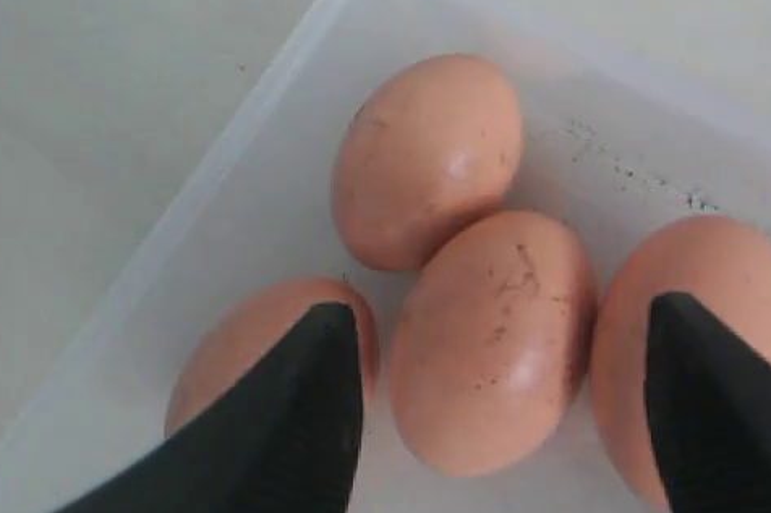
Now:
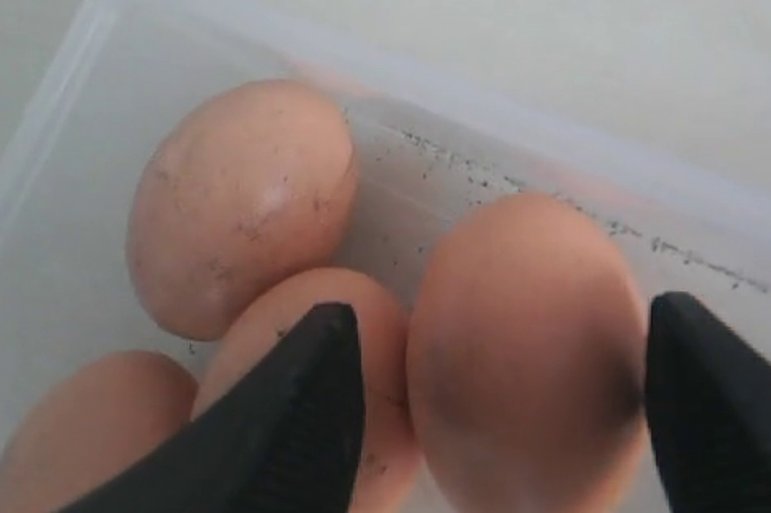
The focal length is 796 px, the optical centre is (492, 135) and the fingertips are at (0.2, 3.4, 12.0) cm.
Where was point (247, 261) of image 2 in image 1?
[439, 206]
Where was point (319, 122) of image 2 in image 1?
[508, 96]
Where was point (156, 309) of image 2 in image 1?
[354, 240]
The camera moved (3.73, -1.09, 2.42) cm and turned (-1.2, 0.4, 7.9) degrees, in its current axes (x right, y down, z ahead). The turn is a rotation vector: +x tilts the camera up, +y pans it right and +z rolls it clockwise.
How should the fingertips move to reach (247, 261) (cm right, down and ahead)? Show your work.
In image 1: (439, 206)
Lens distortion: small
With the camera's turn undone = (439, 206) rotated by (1.2, -0.4, -7.9) degrees = (443, 196)
Parallax in x = 443 - 247 = 196 px
Pixels from centre = 443 - 492 = -49 px
Depth = (focal length * move right - pixels from centre * move ahead) / parallax = (796 * 3.73 - (-49) * 2.42) / 196 = (2969.08 - (-118.58)) / 196 = 3087.66 / 196 = 15.8 cm
Right of the camera = (x - centre x) * depth / focal length = (247 - 492) * 15.8 / 796 = -4.9 cm
Down from the camera = (y - centre y) * depth / focal length = (261 - 135) * 15.8 / 796 = 2.5 cm
Offset = (right, down, depth) - fingertips = (-4.9, 2.5, 15.8) - (0.2, 3.4, 12.0) = (-5.1, -0.9, 3.8) cm
Between the fingers? no
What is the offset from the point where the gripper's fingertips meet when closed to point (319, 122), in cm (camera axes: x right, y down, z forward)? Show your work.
In image 1: (508, 96)
Lens distortion: small
With the camera's turn undone = (508, 96) rotated by (1.2, -0.4, -7.9) degrees = (496, 78)
Parallax in x = 496 - 319 = 177 px
Pixels from centre = 496 - 492 = 4 px
Depth = (focal length * move right - pixels from centre * move ahead) / parallax = (796 * 3.73 - 4 * 2.42) / 177 = (2969.08 - 9.68) / 177 = 2959.4 / 177 = 16.7 cm
Right of the camera = (x - centre x) * depth / focal length = (319 - 492) * 16.7 / 796 = -3.6 cm
Down from the camera = (y - centre y) * depth / focal length = (122 - 135) * 16.7 / 796 = -0.3 cm
Offset = (right, down, depth) - fingertips = (-3.6, -0.3, 16.7) - (0.2, 3.4, 12.0) = (-3.8, -3.7, 4.7) cm
Between the fingers? no
